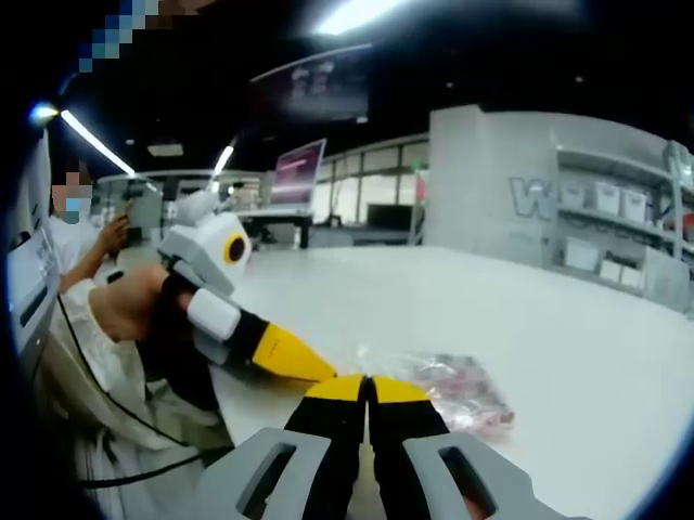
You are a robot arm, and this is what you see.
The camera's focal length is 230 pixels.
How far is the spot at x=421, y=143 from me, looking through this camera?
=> 3.55 m.
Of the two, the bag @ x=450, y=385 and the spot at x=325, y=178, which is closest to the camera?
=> The bag @ x=450, y=385.
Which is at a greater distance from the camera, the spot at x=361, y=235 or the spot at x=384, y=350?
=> The spot at x=361, y=235.
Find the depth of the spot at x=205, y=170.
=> 4.66 m.
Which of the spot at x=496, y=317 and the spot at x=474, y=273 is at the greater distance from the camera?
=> The spot at x=474, y=273.
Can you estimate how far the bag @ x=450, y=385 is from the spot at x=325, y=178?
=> 5.72 m.
